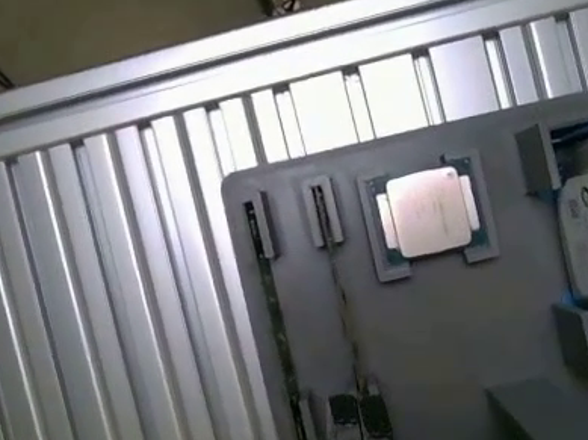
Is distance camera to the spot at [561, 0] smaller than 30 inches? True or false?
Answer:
True
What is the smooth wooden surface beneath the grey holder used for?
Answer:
It isn't smooth wood; it's ridged, silvery metal.
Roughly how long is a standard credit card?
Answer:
A standard credit card is about 8.6 centimetres long.
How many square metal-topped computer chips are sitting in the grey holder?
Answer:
Just one
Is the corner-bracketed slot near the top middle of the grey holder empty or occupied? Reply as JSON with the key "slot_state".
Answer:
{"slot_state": "occupied"}
